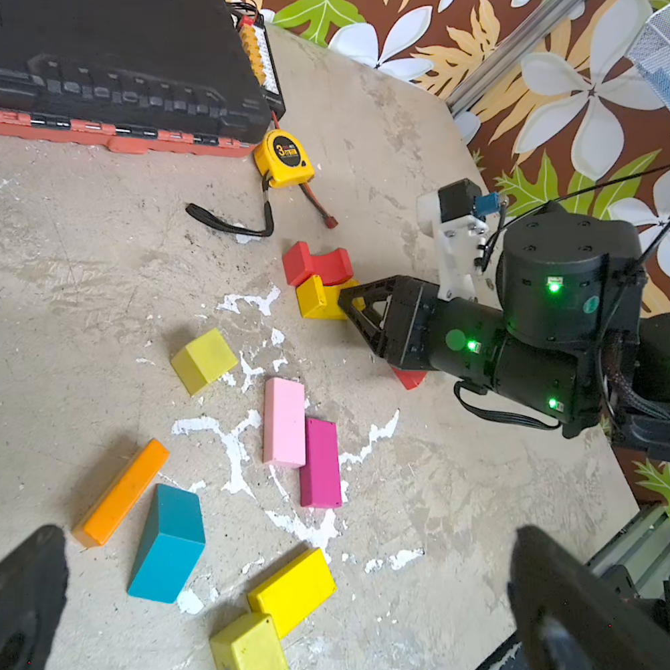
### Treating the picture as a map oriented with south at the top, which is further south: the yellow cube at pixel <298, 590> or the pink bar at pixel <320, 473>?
the pink bar

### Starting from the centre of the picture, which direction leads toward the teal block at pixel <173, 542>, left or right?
left

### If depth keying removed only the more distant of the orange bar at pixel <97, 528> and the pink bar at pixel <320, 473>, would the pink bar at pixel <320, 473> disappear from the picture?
yes

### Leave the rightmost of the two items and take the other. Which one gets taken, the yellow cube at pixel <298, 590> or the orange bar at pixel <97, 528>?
the orange bar

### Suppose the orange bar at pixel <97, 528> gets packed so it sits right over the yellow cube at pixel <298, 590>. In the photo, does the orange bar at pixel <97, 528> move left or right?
right

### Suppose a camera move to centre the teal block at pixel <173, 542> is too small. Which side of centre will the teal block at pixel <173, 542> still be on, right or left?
left

